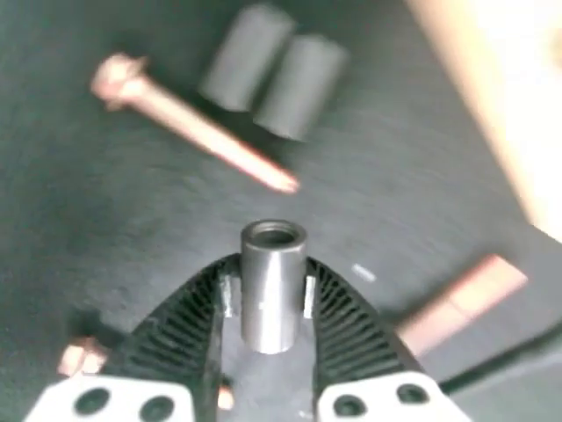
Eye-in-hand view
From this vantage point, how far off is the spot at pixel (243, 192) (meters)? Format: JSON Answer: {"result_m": 0.175}
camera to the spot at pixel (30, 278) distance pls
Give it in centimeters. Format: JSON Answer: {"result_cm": 18.8}
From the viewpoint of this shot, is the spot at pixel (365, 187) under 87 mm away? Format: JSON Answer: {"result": false}
